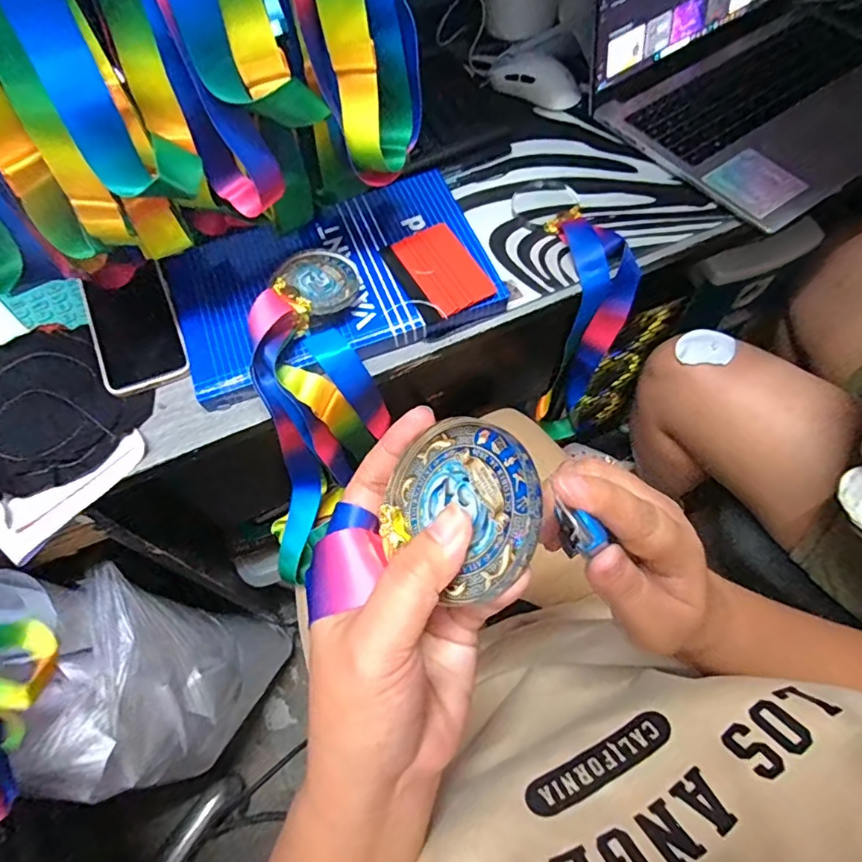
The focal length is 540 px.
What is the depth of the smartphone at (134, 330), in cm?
49.3
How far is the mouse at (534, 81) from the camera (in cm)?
64.1
